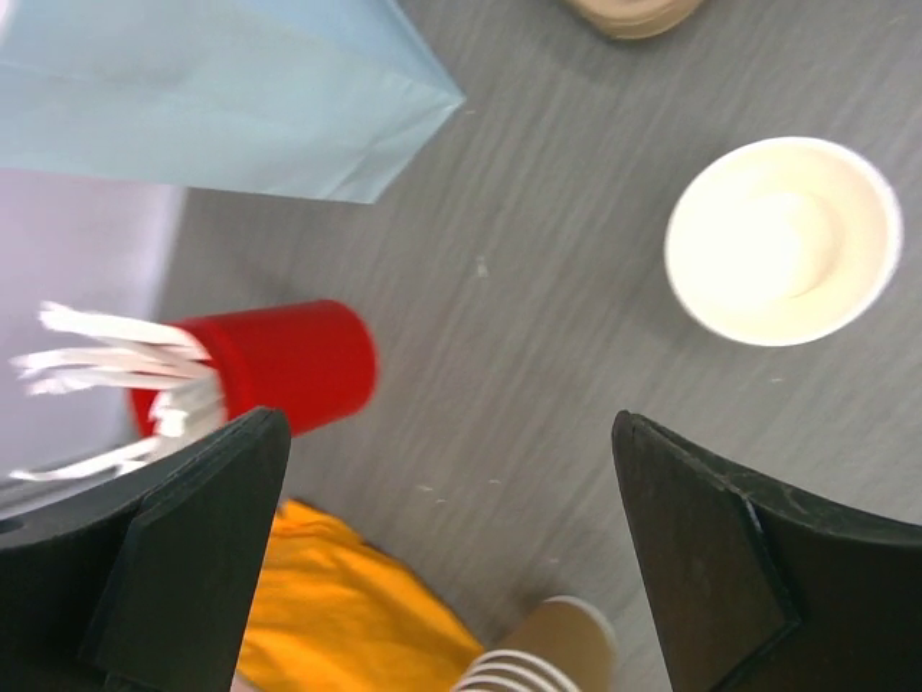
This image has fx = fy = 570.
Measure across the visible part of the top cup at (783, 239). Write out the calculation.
Actual span ~ 8.8 cm
Edges: (783, 137), (783, 345)
Apparent span = 345 - 137 = 208 px
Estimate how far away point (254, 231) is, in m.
0.526
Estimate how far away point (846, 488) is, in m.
0.324
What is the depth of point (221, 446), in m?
0.109
